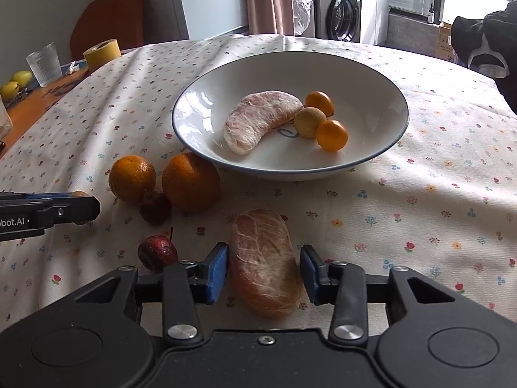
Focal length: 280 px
For my lab report, what is the width of the small orange fruit at (332, 137)? Answer: Approximately 2.5 cm.
Of the small orange fruit at (332, 137) and the red fruit at (158, 251), which has the smaller depth? Answer: The red fruit.
